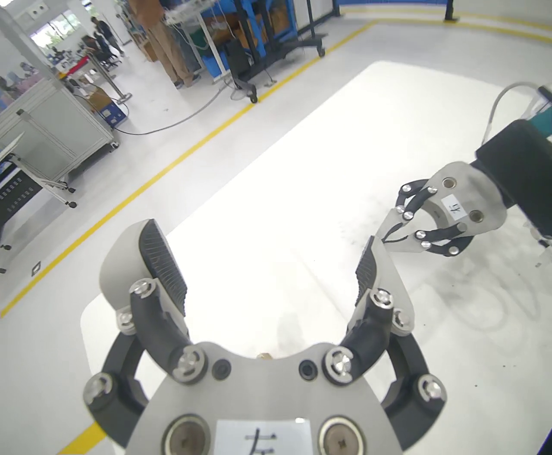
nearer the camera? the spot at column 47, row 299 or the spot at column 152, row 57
The closer one is the spot at column 47, row 299.
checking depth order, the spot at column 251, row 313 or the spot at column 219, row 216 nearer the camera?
The closer one is the spot at column 251, row 313.
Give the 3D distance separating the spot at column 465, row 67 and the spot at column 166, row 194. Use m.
Just about 2.70 m.
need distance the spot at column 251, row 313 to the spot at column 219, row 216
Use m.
Best guess: 0.21 m.
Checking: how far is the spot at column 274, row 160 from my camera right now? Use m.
The spot at column 274, row 160 sits about 0.47 m away.
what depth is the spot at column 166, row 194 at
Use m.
That's 1.75 m.
